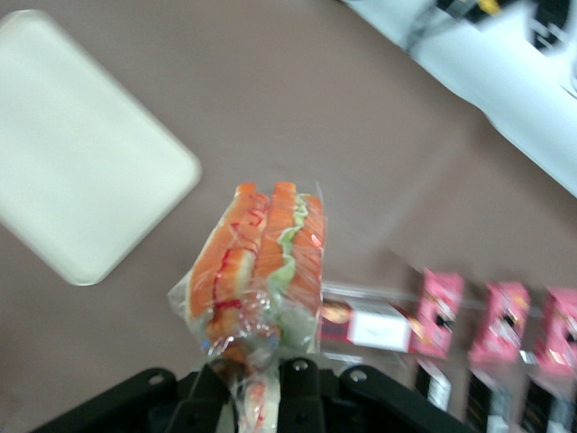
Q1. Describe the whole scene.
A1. A black gripper is at the bottom of the view, with a sandwich-like food item in clear plastic wrap right by it. A pale rounded tray or board lies on a brownish-grey surface to the left, and a row of pink packages sits to the right. A white surface with some dark items on it is in the upper right corner.

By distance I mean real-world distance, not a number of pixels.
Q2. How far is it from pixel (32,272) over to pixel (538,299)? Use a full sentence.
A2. A straight line from pixel (32,272) to pixel (538,299) would be 818mm long.

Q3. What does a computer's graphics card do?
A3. It processes and produces the images shown on the screen.

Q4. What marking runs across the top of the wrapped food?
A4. Wavy red and pale green lines

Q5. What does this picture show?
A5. It shows a robot gripper at a plastic-wrapped food item above a brownish-grey surface, with pink packages and a pale rounded board nearby.

